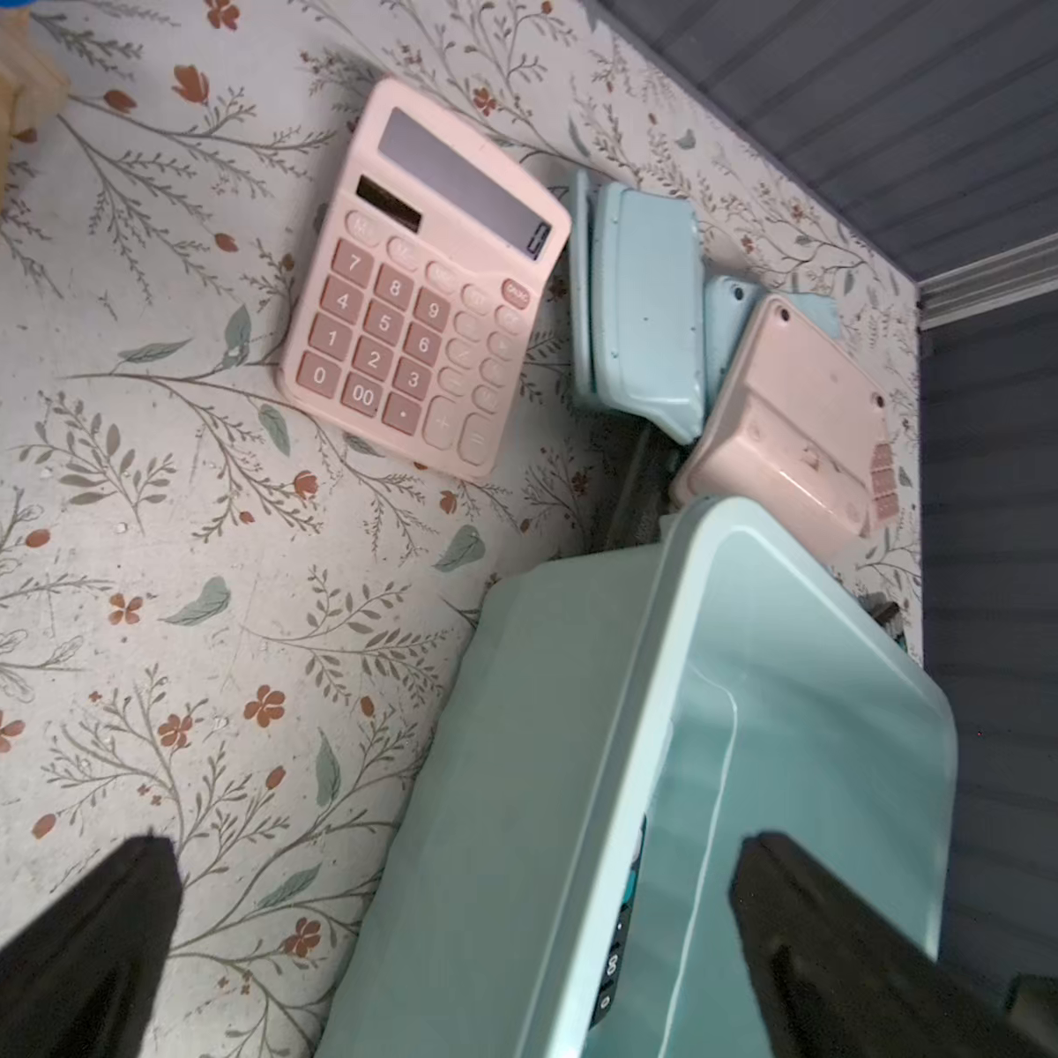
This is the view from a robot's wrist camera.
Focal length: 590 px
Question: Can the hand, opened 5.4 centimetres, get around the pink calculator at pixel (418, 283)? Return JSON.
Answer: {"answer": false}

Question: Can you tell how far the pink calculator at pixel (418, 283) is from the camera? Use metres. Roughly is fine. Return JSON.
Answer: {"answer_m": 0.29}

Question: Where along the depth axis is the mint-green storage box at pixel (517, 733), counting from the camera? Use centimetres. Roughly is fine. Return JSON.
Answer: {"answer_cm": 23}

